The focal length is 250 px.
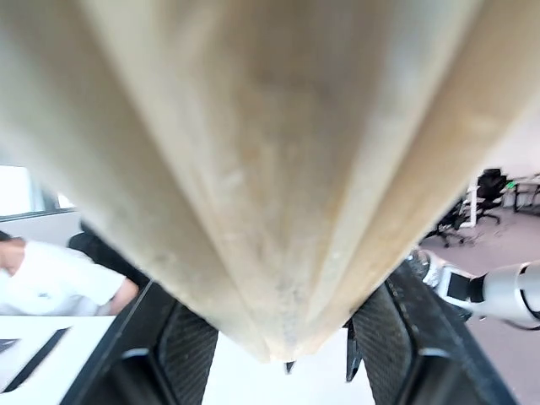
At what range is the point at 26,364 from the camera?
62.0 centimetres

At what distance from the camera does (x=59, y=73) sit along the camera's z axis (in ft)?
0.13

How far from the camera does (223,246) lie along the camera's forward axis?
0.05 m

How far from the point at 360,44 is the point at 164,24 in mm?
28

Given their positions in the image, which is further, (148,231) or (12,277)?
(12,277)

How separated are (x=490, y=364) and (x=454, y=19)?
60 mm

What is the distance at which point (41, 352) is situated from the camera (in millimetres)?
662

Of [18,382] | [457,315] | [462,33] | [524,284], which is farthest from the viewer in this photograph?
[18,382]

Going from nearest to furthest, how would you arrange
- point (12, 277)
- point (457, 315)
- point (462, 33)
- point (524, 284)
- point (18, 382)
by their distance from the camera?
1. point (462, 33)
2. point (457, 315)
3. point (524, 284)
4. point (18, 382)
5. point (12, 277)

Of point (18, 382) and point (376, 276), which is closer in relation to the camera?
point (376, 276)

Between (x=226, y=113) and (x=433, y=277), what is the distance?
0.42 metres

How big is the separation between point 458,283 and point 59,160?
443 mm

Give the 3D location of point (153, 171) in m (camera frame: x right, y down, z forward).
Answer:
(-0.022, -0.008, 0.044)

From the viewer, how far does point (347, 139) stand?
41 millimetres

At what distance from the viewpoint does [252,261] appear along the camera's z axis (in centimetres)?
5.5

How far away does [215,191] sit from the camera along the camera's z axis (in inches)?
1.78

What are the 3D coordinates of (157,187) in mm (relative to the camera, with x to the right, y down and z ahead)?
(-22, -6, 46)

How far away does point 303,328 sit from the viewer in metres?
0.07

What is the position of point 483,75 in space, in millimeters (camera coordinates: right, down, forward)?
(31, -22, 39)

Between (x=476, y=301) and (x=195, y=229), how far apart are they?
0.41 meters

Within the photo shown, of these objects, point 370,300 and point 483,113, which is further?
point 370,300

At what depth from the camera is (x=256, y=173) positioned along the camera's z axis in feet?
0.14

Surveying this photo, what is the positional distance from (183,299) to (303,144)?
0.151 feet
